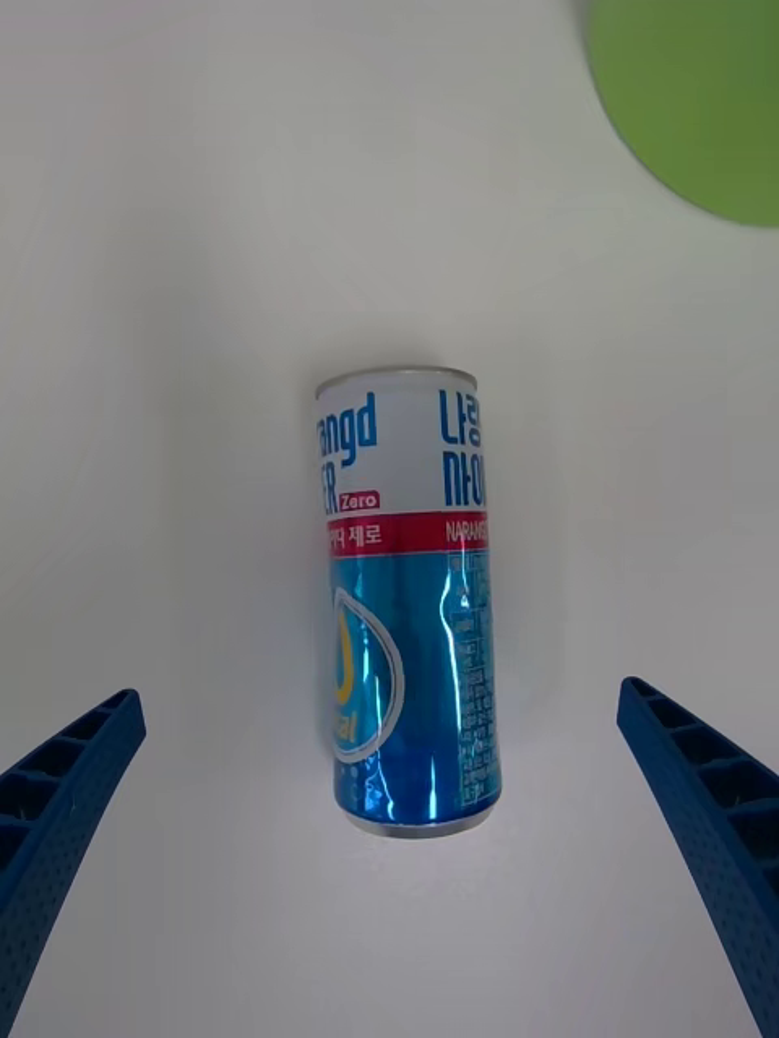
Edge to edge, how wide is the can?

4.8 centimeters

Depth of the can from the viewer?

17.8 centimeters

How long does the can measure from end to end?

13.2 centimeters

